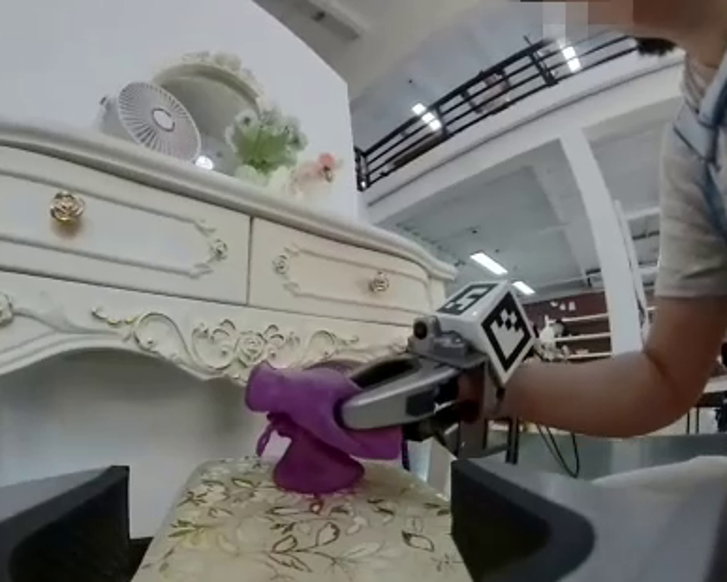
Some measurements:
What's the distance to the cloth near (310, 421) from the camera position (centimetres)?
19.2 centimetres
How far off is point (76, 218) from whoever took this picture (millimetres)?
172 millimetres
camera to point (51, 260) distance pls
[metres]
0.155 metres
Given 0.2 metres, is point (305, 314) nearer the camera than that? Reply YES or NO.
NO
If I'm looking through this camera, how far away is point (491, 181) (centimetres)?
273.6 centimetres
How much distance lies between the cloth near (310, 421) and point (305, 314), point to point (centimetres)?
18.9 centimetres
